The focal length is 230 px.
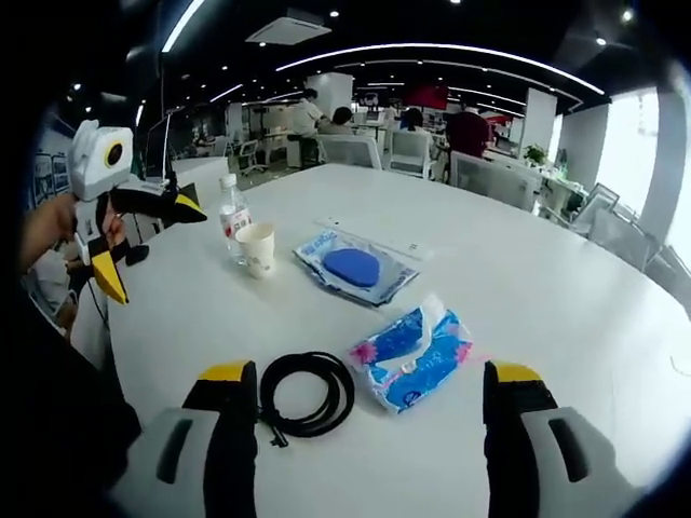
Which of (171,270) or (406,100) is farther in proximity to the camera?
(406,100)

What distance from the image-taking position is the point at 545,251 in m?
0.512

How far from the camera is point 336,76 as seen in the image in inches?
148.07

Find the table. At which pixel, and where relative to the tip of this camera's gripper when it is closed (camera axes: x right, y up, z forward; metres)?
[541,282], offset (0.381, 0.014, 0.276)

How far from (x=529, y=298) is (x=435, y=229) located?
292 millimetres

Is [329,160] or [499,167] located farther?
[329,160]

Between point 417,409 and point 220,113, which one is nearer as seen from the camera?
point 417,409

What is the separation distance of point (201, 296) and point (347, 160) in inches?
41.29

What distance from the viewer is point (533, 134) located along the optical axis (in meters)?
3.199

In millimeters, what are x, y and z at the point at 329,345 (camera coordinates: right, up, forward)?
(-48, -109, 287)

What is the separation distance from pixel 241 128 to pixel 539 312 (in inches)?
236.42

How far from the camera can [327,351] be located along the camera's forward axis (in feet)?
0.920

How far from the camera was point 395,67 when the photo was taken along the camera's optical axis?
377.2cm

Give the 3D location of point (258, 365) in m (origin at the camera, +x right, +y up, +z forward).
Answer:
(-0.140, -0.132, 0.254)

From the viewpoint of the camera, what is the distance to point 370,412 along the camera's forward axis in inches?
8.54

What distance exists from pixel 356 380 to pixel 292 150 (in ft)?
13.972

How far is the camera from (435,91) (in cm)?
244.3

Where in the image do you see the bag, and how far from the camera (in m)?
[354,268], 0.398 m

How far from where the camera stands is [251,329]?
0.978 feet

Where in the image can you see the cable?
(308, 394)
